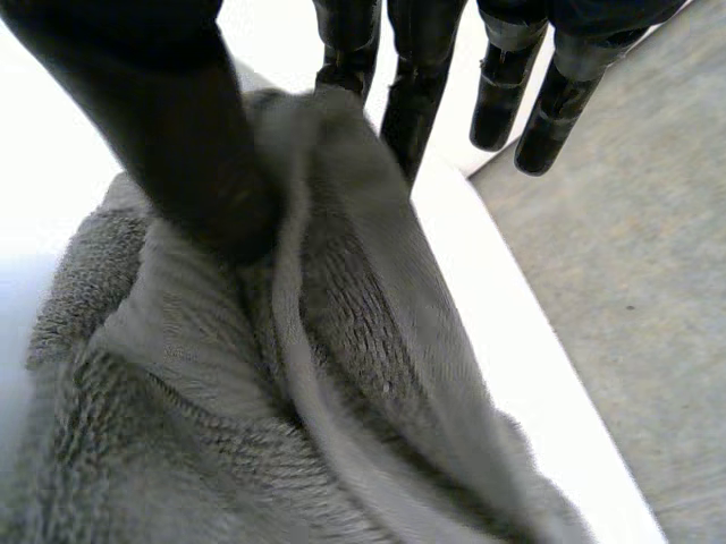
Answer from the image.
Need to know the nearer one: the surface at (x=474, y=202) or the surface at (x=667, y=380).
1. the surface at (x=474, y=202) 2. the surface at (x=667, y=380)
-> 2.
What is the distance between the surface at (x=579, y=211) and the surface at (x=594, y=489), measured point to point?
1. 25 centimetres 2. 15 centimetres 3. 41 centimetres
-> 3.
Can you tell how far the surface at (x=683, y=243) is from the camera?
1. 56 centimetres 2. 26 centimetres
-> 1.
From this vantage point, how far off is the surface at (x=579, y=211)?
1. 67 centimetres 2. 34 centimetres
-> 1.
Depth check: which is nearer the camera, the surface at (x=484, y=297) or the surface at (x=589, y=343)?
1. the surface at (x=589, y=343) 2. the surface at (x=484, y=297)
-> 2.
